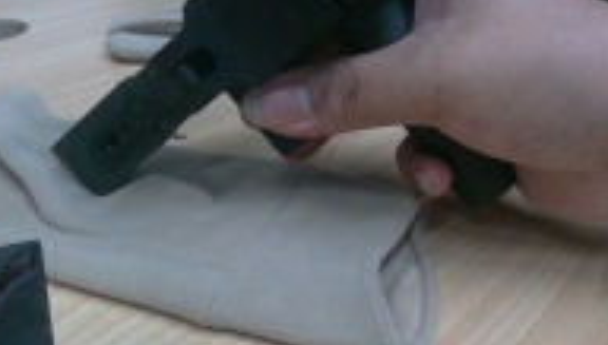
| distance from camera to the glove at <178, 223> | 23.3 cm. |
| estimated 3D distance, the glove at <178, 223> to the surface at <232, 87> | 5.4 cm. |
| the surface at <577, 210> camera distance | 21.5 cm. |
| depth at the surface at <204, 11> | 18.9 cm. |
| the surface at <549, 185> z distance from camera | 21.4 cm. |
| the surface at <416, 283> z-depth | 21.7 cm. |
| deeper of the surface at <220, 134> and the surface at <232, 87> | The surface at <220, 134>. |
